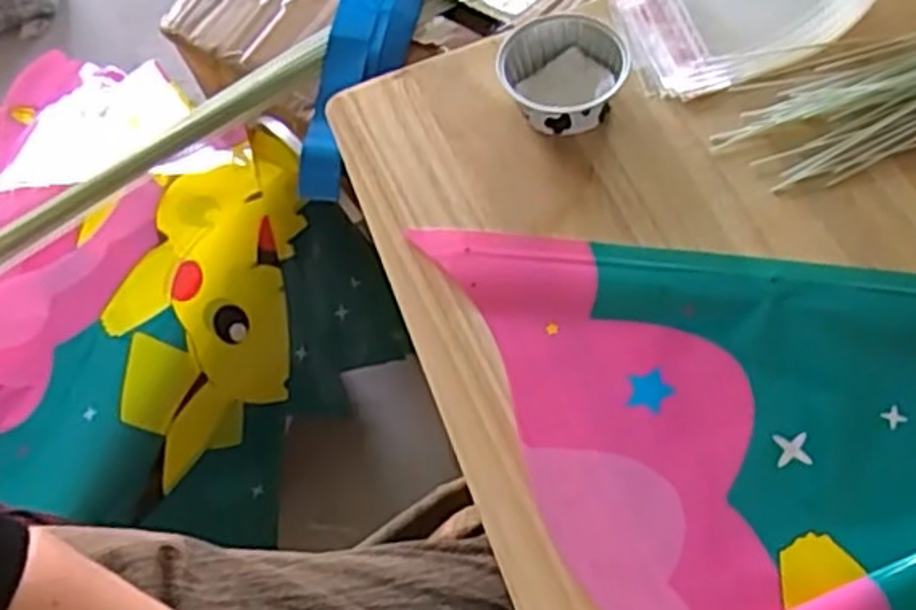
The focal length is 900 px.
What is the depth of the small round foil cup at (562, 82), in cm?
59.2
